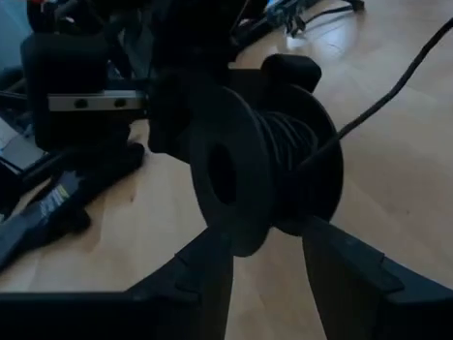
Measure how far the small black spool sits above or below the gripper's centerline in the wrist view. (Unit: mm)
Looks like 24 mm up.

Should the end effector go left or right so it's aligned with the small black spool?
It's left for the small black spool.

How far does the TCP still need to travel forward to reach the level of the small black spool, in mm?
Approx. 22 mm.

